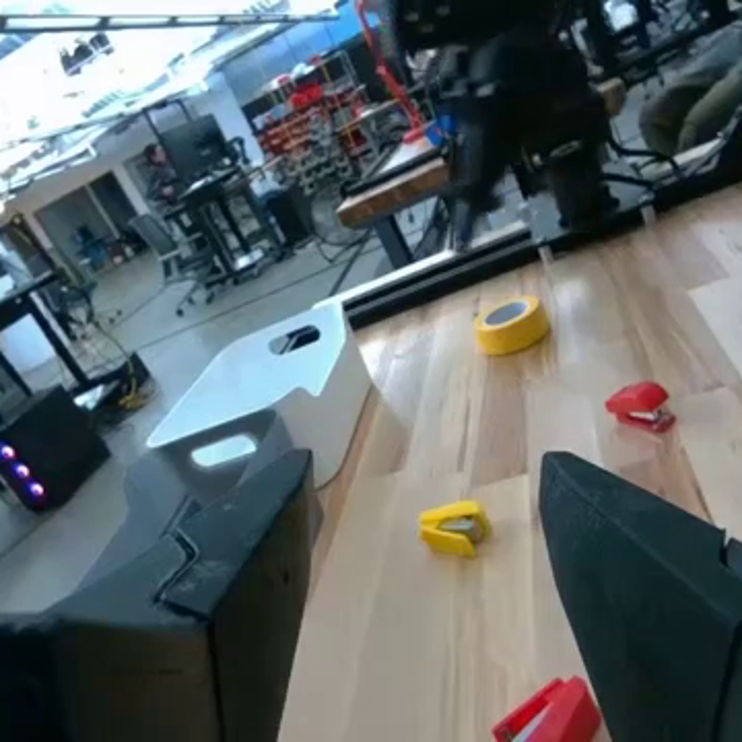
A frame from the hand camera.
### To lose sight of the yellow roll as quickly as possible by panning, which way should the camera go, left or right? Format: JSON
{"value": "left"}

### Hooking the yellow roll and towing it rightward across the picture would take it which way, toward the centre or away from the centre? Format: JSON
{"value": "away from the centre"}

